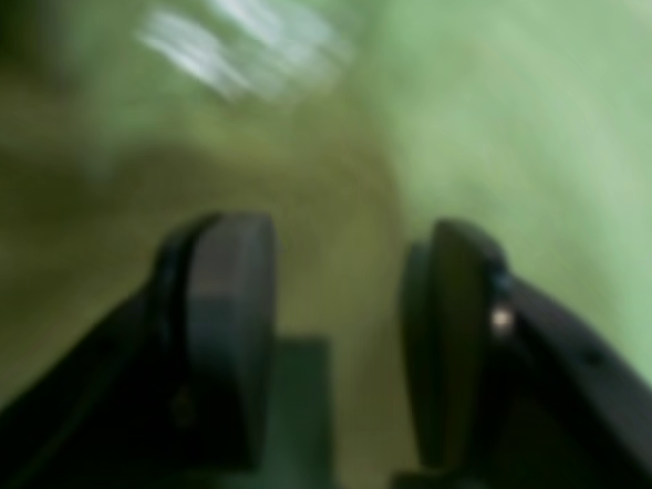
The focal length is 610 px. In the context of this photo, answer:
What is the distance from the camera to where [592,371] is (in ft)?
0.238

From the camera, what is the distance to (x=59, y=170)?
13.0 centimetres

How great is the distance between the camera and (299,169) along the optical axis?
0.430ft

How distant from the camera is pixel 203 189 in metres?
0.130

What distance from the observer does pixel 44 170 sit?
0.130 meters

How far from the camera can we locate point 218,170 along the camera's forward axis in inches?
5.15

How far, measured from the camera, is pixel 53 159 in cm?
13.0

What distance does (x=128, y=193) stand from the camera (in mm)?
130
